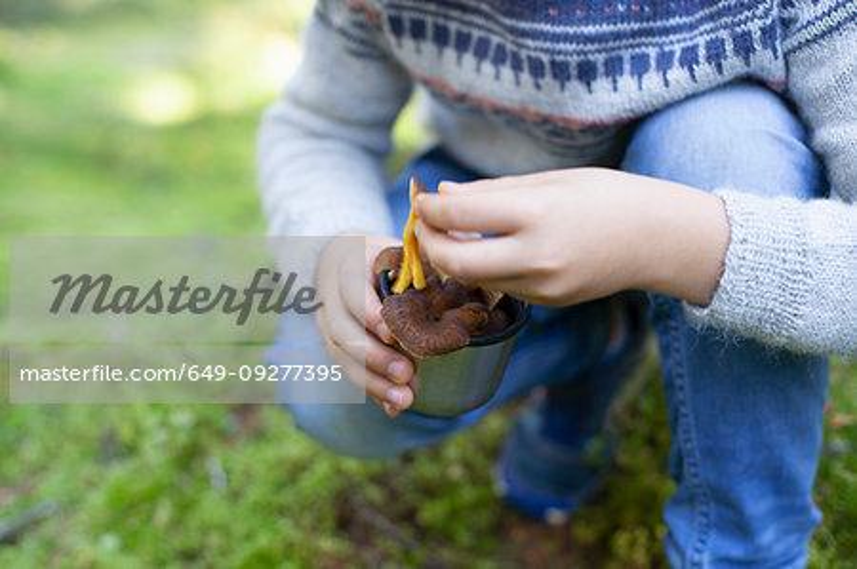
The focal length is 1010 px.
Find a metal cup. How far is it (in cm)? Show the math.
Pixel: (465, 366)
Edges: (414, 410), (528, 311)
Span in the image = √((528 − 414)² + (410 − 311)²) = 151 px
Actual span ≈ 8.4 cm
Distance = focal length × actual span / span in the image = 1010 × 8.4 / 151 = 56.2 cm
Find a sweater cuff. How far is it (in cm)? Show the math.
Pixel: (760, 269)
Edges: (755, 335), (770, 198)
Span in the image = √((770 − 755)² + (335 − 198)²) = 138 px
Actual span ≈ 7.2 cm
Distance = focal length × actual span / span in the image = 1010 × 7.2 / 138 = 52.7 cm
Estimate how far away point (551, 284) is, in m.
0.507
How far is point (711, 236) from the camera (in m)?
0.527
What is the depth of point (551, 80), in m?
0.612
